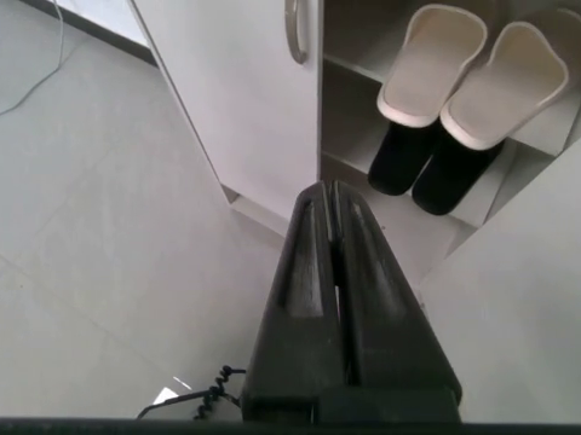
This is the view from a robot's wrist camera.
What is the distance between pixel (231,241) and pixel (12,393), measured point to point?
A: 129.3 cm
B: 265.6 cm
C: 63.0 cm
C
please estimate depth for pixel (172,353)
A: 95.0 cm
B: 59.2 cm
A
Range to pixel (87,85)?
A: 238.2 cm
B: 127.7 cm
B
